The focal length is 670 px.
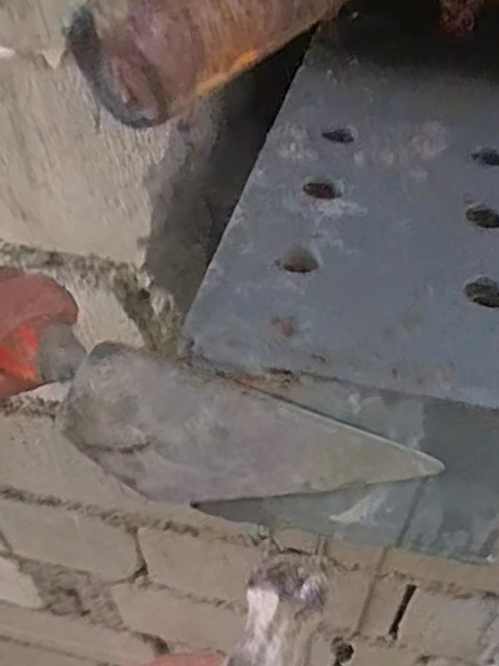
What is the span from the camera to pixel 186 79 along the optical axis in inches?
19.89

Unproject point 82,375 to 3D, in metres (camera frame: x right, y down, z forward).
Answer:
(-0.071, 0.018, 0.291)

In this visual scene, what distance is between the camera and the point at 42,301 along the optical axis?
1.149 ft

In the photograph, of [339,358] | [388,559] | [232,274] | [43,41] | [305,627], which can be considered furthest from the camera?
[305,627]

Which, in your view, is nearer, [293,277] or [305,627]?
[293,277]

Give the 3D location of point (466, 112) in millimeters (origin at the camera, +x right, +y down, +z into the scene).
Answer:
(142, -144, 437)

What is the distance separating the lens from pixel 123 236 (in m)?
0.605

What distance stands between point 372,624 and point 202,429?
32.57 inches

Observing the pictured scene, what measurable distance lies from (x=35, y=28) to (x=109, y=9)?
5.7cm

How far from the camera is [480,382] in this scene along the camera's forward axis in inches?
10.35

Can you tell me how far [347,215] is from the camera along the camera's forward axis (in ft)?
1.135

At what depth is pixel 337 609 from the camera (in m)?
0.967

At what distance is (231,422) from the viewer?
0.967 feet

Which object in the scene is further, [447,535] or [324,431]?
[447,535]

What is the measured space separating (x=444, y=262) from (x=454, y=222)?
0.037 metres

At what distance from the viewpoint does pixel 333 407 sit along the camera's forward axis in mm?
274

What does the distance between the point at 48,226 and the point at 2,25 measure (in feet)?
0.560

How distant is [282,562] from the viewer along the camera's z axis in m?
0.917

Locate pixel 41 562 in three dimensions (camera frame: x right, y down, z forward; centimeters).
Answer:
(-34.4, 38.1, 111.0)

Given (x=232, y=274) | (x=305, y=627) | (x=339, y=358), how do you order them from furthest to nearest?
1. (x=305, y=627)
2. (x=232, y=274)
3. (x=339, y=358)

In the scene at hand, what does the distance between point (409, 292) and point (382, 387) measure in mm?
62

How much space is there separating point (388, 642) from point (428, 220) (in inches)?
34.33

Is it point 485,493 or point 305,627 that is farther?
point 305,627
